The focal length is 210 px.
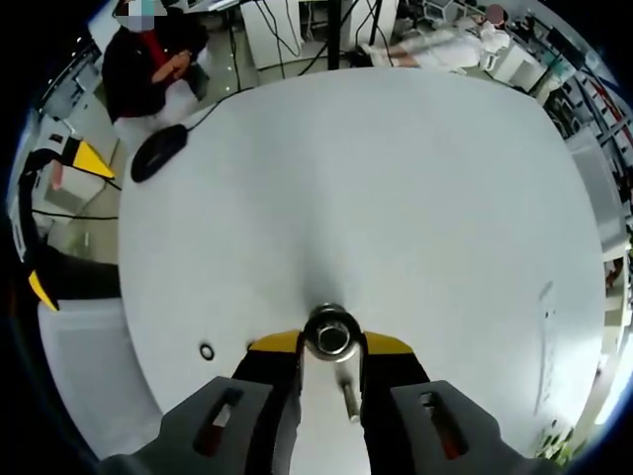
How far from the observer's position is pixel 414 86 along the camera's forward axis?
0.789ft

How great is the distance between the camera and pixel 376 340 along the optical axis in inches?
3.66

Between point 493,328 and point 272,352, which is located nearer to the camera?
point 272,352

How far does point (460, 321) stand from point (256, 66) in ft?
6.08

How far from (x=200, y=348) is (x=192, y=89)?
0.97m

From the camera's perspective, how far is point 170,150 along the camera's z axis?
0.673 feet

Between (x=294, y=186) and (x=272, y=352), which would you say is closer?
(x=272, y=352)

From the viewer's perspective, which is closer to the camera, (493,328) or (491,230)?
(493,328)

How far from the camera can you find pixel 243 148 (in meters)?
0.21

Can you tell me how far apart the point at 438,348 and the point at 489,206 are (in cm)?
17.9

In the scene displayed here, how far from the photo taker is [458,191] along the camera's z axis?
20.3 centimetres

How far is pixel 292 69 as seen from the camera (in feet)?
3.80

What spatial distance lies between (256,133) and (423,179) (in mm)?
200

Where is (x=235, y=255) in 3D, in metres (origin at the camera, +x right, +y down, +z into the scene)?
(-0.084, 0.013, 0.189)

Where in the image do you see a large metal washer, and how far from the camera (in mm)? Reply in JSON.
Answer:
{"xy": [328, 332], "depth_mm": 116}

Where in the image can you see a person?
[149, 54]

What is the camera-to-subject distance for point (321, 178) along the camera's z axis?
0.20 metres

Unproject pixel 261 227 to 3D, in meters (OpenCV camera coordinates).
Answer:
(-0.059, -0.014, 0.195)

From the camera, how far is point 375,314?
17.7cm
